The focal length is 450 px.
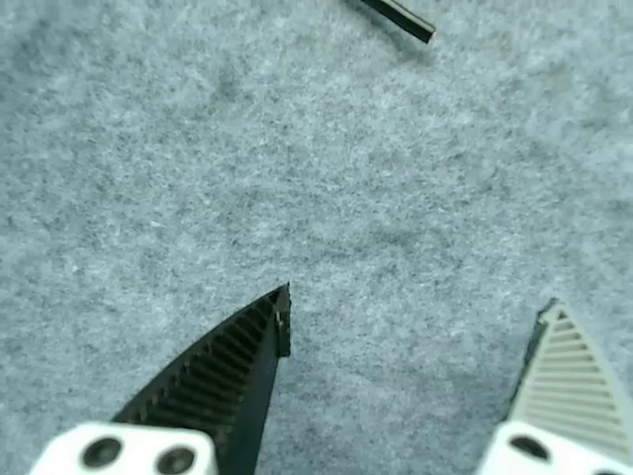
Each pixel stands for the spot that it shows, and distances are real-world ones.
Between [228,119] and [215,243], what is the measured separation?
0.036 meters

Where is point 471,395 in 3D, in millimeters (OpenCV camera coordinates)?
(48, 49, 139)

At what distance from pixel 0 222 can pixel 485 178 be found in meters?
0.144

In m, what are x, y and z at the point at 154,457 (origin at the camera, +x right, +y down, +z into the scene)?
(-0.025, 0.034, 0.070)

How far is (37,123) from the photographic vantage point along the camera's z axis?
0.422 feet

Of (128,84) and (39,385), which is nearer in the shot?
(128,84)

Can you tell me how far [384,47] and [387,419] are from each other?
11.1cm

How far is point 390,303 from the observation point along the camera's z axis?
0.439 ft

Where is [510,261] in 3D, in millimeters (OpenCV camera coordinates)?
(56, 7, 129)

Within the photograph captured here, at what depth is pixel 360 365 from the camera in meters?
0.139

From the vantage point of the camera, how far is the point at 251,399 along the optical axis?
9.4 cm

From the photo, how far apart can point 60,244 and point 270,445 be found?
0.092 meters

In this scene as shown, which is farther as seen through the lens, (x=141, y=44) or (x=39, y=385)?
(x=39, y=385)

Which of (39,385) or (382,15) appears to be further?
(39,385)

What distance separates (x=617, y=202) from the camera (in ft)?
0.405

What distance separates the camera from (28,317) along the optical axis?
14.2 cm

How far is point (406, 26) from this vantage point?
0.110 m

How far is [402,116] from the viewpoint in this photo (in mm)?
121

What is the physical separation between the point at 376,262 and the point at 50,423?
0.401 ft

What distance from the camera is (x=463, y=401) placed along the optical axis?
0.140m

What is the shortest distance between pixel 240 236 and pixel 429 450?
0.092m
